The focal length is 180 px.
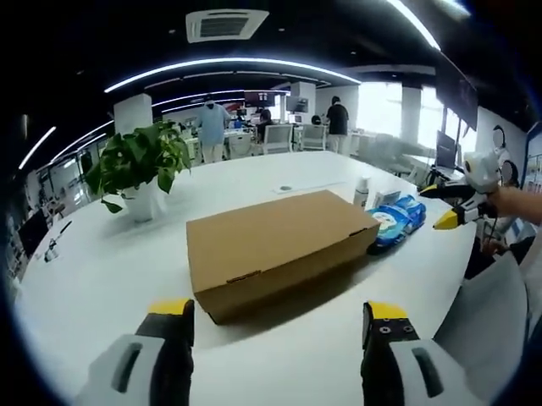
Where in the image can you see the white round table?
[102, 271]

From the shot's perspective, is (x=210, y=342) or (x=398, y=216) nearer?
(x=210, y=342)

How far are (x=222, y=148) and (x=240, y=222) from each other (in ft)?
8.798

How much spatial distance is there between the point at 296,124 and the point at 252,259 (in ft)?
11.702

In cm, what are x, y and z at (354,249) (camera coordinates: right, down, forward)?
(11.9, 4.4, 26.3)

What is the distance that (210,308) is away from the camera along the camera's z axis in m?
0.185

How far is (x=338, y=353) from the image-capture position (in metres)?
0.178

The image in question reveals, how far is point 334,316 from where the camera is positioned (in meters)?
0.228

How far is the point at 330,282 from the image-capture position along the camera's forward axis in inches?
11.15

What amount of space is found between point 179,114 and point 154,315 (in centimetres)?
725.5

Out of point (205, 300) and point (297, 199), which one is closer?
point (205, 300)

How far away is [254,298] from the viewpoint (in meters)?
0.212

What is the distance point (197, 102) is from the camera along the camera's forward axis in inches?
195.91

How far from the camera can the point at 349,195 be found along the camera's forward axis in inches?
22.82

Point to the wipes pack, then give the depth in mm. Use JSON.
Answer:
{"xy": [394, 222], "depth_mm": 357}

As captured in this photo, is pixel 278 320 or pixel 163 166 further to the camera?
pixel 163 166

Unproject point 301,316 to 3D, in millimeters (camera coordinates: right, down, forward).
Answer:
(31, 139, 232)

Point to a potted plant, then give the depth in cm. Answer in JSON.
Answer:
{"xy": [140, 165], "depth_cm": 34.2}

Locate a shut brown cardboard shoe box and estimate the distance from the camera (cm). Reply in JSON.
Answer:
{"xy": [271, 247], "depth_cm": 22.8}

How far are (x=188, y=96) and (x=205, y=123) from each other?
4.054 meters

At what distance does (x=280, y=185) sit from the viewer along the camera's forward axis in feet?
2.135
